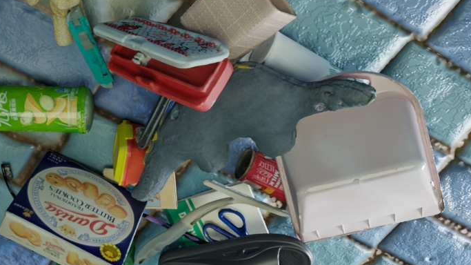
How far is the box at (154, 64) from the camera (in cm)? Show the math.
Edges: (93, 30), (228, 80)
Real size across the view ≈ 18.3 cm
Size in pixels = √((228 − 93)² + (80 − 30)²) = 144 px
Focal length ≈ 630 px
Distance from the camera = focal length × real size / size in pixels = 630 × 18.3 / 144 = 80.1 cm
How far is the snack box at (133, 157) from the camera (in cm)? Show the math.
Edges: (136, 123), (123, 186)
Real size across the view ≈ 9.7 cm
Size in pixels = √((136 − 123)² + (186 − 123)²) = 64 px
Distance from the camera = focal length × real size / size in pixels = 630 × 9.7 / 64 = 95.5 cm
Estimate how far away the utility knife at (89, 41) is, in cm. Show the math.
Edges: (71, 9), (107, 88)
Real size across the view ≈ 12.1 cm
Size in pixels = √((107 − 71)² + (88 − 9)²) = 87 px
Distance from the camera = focal length × real size / size in pixels = 630 × 12.1 / 87 = 87.6 cm
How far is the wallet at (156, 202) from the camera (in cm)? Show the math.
Edges: (103, 176), (176, 181)
Real size across the view ≈ 11.8 cm
Size in pixels = √((176 − 103)² + (181 − 176)²) = 73 px
Distance from the camera = focal length × real size / size in pixels = 630 × 11.8 / 73 = 101.8 cm
